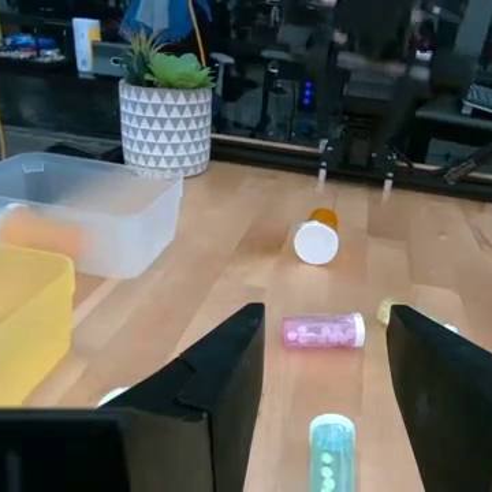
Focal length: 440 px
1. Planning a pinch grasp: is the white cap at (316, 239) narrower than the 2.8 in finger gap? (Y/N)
Y.
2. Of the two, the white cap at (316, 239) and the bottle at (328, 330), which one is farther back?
Probably the white cap.
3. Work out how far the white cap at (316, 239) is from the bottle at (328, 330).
That's roughly 5.2 in.
